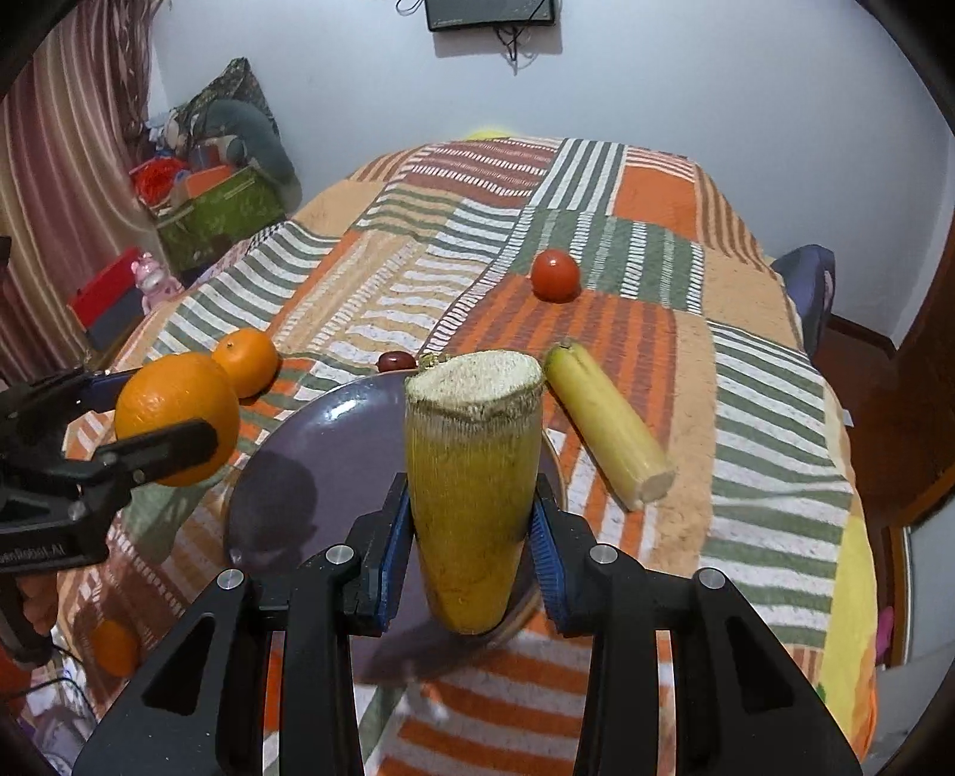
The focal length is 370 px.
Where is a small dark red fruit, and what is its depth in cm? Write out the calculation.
Pixel: (396, 359)
Opposite edges: (376, 362), (414, 358)
Size in pixels = sqrt((414 - 376)^2 + (362 - 358)^2) = 38 px
Actual size ≈ 2.8 cm
Distance = focal length * actual size / size in pixels = 370 * 2.8 / 38 = 27.3 cm
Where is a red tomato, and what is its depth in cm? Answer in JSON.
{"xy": [555, 273], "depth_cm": 31.2}
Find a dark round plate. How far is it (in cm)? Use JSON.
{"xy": [329, 464], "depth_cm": 21.9}
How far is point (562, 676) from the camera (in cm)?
12.9
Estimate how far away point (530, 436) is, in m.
0.085
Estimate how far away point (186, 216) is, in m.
1.013
